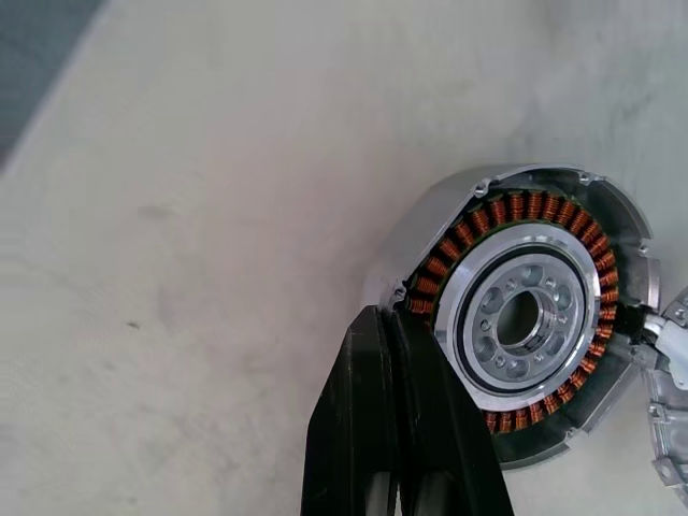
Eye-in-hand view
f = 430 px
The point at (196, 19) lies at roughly 11.1cm from the camera.
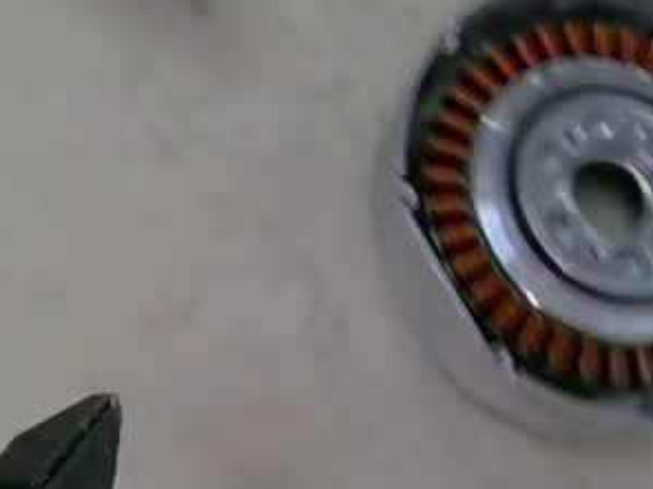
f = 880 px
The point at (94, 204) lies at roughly 17.0cm from the camera.
